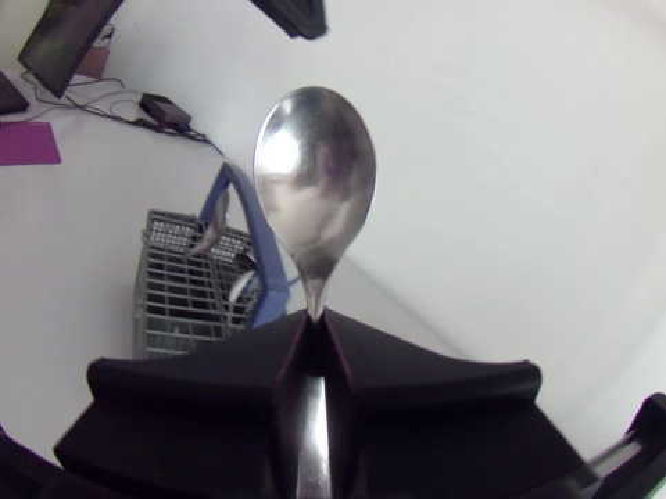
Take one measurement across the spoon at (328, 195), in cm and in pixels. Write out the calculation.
True size ≈ 3.6 cm
Endpoints: (268, 223), (374, 175)
Size in the image = √((374 - 268)² + (223 - 175)²) = 116 px
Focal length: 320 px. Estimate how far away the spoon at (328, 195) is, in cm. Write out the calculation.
Distance = focal length · true size / size in the image = 320 · 3.6 / 116 = 9.9 cm
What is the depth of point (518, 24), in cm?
51.8
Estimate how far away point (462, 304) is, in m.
0.676
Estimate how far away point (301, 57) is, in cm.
82.5
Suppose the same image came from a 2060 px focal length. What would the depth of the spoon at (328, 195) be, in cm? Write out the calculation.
Distance = focal length · true size / size in the image = 2060 · 3.6 / 116 = 63.9 cm
